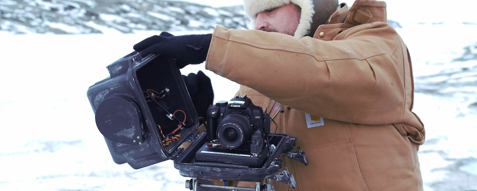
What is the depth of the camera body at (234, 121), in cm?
108.4
